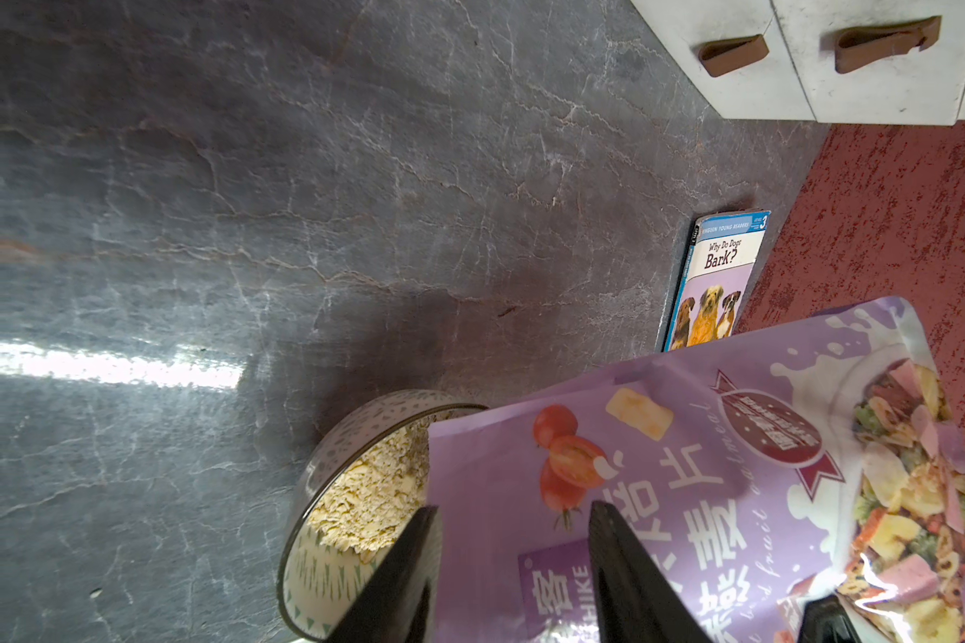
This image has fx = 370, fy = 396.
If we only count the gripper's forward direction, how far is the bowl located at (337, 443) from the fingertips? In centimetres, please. 5.0 cm
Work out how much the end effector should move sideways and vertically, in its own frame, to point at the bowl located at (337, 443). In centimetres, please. Left by 7.3 cm and down by 2.4 cm
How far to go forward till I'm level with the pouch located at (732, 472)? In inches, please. 1.2 in
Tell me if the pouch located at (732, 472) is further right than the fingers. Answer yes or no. Yes
